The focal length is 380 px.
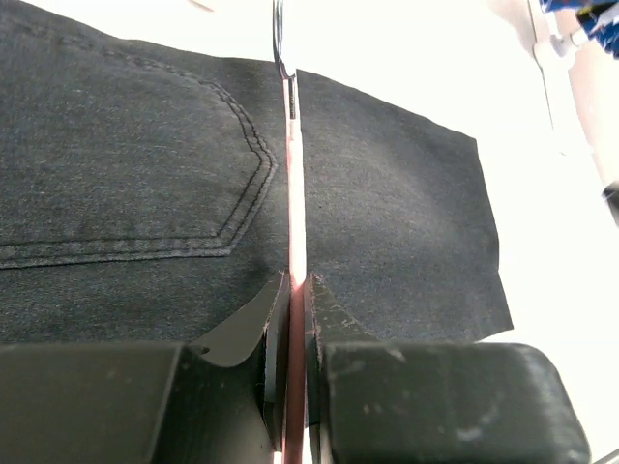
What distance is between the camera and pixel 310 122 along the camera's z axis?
0.241 m

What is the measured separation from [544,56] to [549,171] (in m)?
0.196

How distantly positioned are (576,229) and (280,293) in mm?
496

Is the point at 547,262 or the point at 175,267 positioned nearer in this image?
the point at 175,267

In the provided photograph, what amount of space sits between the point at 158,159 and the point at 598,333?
19.35 inches

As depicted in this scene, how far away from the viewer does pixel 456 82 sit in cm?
42.1

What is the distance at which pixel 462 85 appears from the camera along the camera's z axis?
42.7cm

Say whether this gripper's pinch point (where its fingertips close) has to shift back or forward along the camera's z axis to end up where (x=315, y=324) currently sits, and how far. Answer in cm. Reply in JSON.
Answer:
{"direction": "back", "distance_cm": 5.9}

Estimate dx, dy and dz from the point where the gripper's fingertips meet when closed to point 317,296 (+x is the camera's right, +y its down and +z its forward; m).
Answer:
(0.007, 0.001, -0.037)

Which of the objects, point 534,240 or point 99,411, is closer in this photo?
point 99,411

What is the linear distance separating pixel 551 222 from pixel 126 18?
46.7 cm

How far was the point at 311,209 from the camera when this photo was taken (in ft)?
0.715

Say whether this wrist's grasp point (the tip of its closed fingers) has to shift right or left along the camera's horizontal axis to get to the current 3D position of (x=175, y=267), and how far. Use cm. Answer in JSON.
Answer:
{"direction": "left", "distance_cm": 5.6}

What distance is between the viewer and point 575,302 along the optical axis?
16.55 inches

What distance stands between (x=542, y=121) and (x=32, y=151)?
0.571 m

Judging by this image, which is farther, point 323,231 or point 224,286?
point 323,231

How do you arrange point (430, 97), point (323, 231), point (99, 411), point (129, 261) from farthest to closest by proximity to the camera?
1. point (430, 97)
2. point (323, 231)
3. point (129, 261)
4. point (99, 411)

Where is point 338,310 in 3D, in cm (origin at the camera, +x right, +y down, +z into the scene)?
(0.7, 1.9, 10.0)

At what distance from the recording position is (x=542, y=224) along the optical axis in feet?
1.411

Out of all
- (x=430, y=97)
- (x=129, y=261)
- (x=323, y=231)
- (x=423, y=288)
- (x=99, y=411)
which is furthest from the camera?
(x=430, y=97)

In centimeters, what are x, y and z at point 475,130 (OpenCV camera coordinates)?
(17.9, -11.7, 41.2)

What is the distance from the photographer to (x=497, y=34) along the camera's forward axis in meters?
0.516

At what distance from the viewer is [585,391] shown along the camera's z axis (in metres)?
0.381

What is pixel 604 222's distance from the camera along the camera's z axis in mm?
524

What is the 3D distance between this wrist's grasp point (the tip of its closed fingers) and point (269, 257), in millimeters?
49

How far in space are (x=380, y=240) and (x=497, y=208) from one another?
0.208 m

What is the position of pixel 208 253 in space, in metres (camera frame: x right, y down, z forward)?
(-0.049, 0.008, 0.179)
